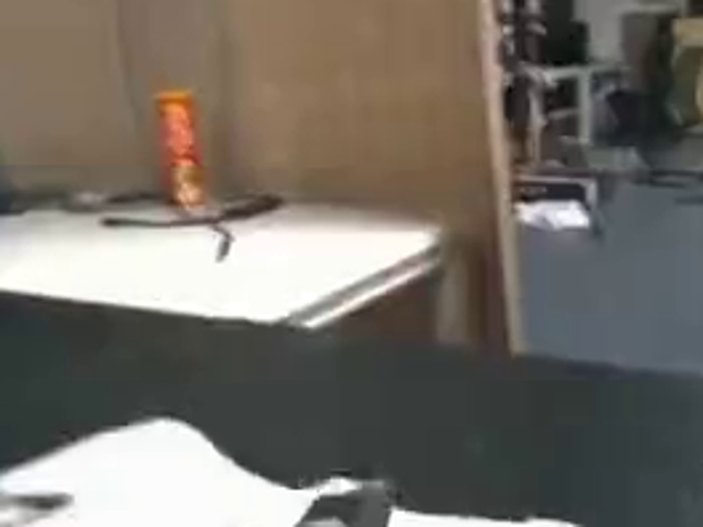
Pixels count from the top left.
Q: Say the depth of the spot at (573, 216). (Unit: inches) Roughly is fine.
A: Depth: 194 inches.
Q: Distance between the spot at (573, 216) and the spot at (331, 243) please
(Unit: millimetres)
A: Straight line: 3798 millimetres.
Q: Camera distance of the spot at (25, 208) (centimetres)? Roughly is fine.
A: Maybe 186 centimetres.
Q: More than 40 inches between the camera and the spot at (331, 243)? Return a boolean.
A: true
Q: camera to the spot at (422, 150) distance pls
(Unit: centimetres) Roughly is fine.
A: I'd estimate 174 centimetres.
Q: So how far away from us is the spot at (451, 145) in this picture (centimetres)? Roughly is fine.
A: Somewhere near 172 centimetres.
